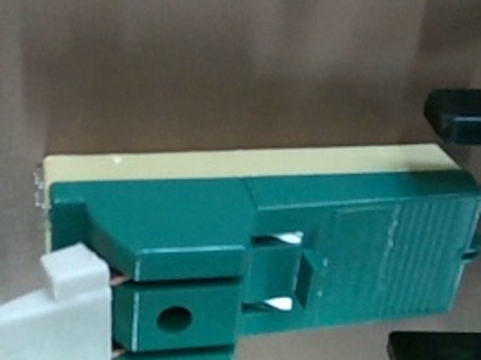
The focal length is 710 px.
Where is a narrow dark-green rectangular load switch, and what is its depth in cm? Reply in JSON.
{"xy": [227, 245], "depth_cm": 16.5}
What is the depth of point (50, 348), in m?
0.164
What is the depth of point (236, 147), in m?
0.198
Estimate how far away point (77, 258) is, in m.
0.163
